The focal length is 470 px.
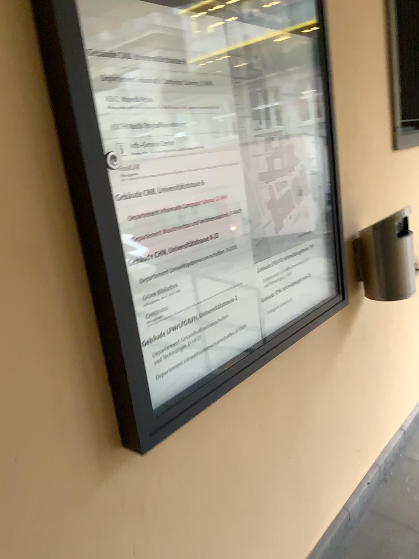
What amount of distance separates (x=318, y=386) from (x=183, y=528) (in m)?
0.70

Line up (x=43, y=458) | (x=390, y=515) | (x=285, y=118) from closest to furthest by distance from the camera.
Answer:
(x=43, y=458)
(x=285, y=118)
(x=390, y=515)

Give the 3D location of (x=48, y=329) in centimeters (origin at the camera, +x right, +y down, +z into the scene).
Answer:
(-28, 10, 81)

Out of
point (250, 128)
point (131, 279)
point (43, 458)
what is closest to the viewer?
point (43, 458)

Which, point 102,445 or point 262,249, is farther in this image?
point 262,249

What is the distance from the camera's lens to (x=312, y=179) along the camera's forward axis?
56.6 inches

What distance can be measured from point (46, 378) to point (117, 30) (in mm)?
642

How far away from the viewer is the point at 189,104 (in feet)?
3.34

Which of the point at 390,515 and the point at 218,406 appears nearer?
the point at 218,406

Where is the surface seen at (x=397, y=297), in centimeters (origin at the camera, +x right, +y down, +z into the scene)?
(69, 9, 172)

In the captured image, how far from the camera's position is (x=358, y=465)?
1.88 m

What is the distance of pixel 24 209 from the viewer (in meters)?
0.76

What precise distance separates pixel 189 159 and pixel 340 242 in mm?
840

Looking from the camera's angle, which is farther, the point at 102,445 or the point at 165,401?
the point at 165,401

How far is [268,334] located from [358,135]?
1015mm

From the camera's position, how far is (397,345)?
209 centimetres

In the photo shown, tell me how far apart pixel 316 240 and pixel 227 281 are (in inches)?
18.3

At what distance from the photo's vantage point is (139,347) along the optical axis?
923 mm

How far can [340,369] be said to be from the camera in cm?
174

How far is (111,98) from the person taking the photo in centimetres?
86

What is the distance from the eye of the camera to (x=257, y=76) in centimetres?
121

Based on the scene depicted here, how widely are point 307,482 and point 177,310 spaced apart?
0.92 m

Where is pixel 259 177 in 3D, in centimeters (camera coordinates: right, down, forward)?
(13, -25, 123)
